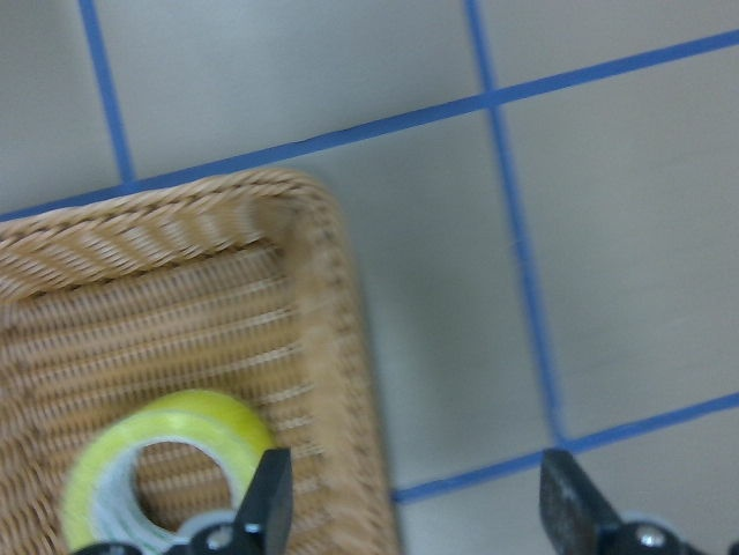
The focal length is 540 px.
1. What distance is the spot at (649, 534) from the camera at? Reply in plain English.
The photo places the spot at (649, 534) at a depth of 10.5cm.
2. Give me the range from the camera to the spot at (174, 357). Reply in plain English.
The range from the camera to the spot at (174, 357) is 36.9cm.
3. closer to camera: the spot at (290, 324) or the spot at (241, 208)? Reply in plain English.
Between the spot at (290, 324) and the spot at (241, 208), the one more in the foreground is the spot at (241, 208).
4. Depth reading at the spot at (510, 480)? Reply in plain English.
The spot at (510, 480) is at a depth of 39.7cm.
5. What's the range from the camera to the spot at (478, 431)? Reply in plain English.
The distance between the lens and the spot at (478, 431) is 39.4cm.
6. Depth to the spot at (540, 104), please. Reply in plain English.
The depth of the spot at (540, 104) is 38.9cm.
